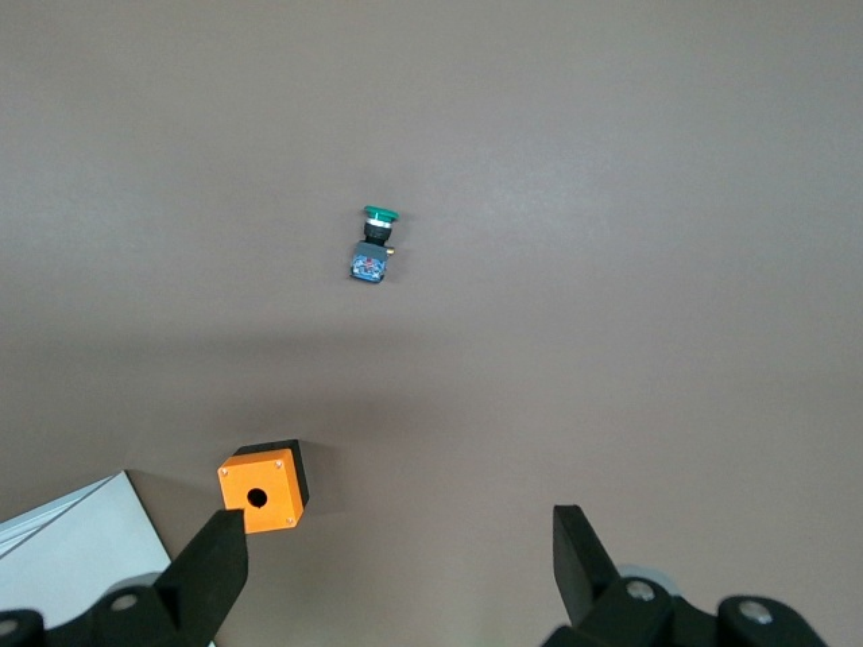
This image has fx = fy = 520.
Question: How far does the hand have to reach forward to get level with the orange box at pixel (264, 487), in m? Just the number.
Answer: 0.379

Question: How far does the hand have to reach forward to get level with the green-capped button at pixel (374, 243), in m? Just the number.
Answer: 0.415

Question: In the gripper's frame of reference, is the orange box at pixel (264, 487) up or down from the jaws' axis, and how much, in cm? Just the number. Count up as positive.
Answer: -15.8

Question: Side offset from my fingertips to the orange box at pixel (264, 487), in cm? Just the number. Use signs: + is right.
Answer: -16.8

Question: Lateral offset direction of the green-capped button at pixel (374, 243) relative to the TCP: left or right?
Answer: left

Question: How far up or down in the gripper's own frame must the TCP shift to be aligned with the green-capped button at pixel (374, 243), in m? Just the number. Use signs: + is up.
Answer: 0.101

